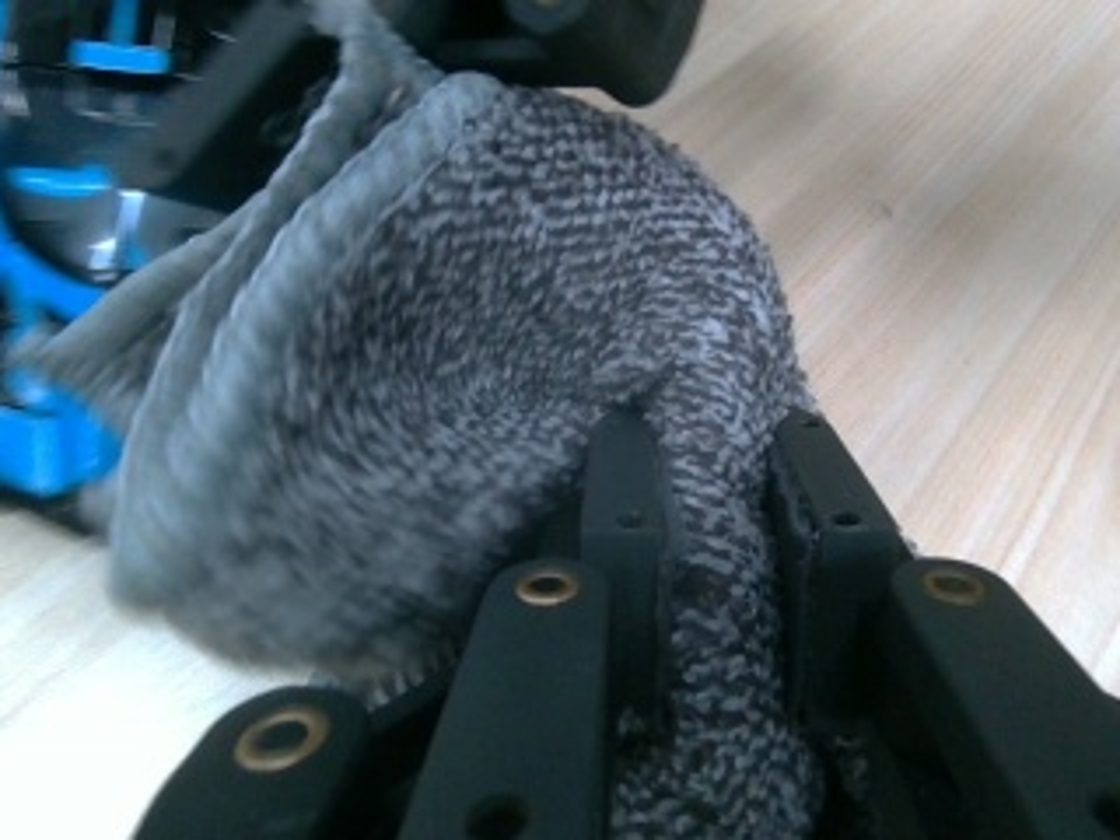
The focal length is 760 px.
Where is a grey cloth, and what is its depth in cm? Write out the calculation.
Pixel: (488, 274)
Opposite edges: (381, 672), (630, 125)
Apparent size = sqrt((630 - 381)**2 + (672 - 125)**2) = 601 px
Real size ~ 6.6 cm
Depth = focal length * real size / apparent size = 760 * 6.6 / 601 = 8.3 cm
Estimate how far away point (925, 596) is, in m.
0.07
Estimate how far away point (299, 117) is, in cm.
9.2
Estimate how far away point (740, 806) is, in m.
0.07
